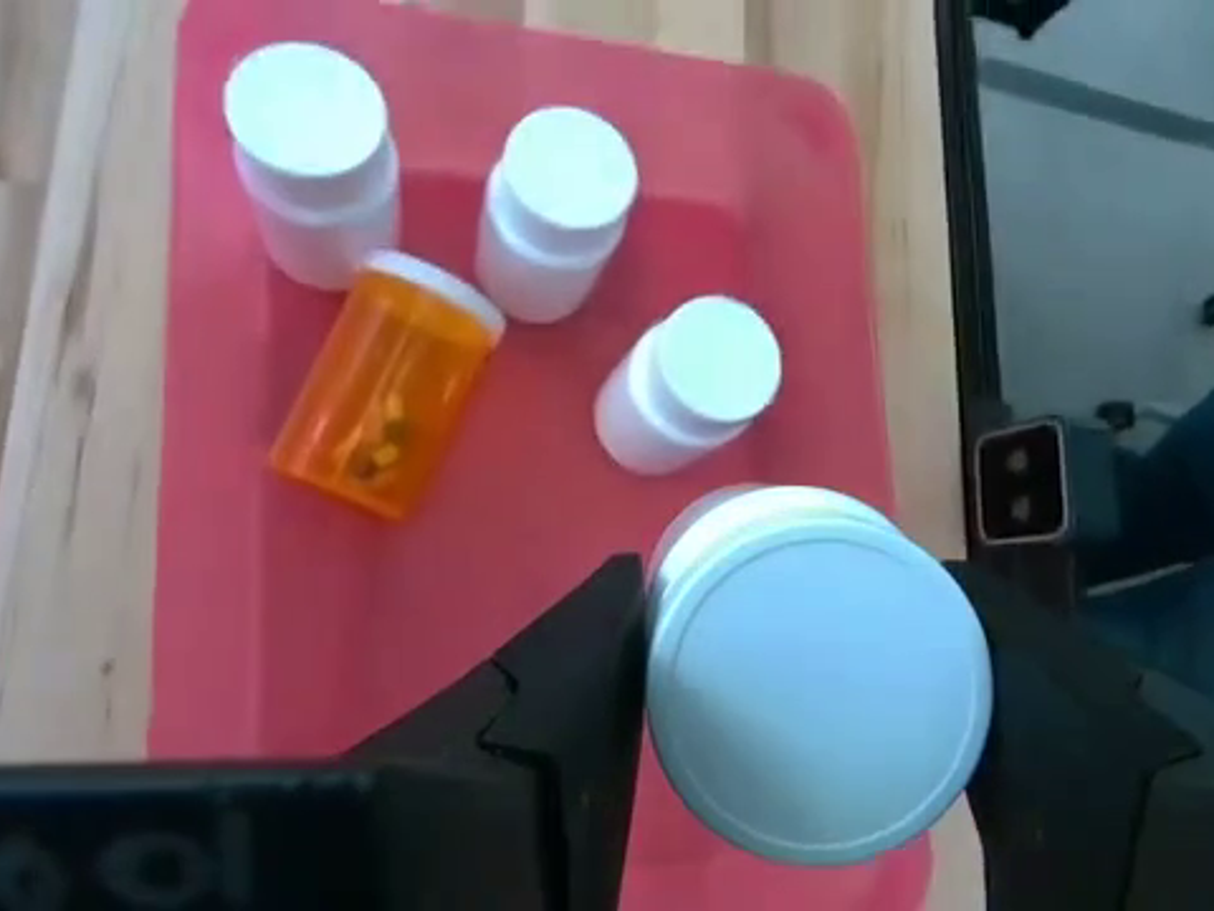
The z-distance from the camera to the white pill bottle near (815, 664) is 8.1 centimetres.
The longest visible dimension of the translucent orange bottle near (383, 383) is 6.8 centimetres.
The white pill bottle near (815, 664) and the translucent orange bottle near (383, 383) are 18.7 centimetres apart.
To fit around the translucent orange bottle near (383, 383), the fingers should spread 4.2 centimetres.
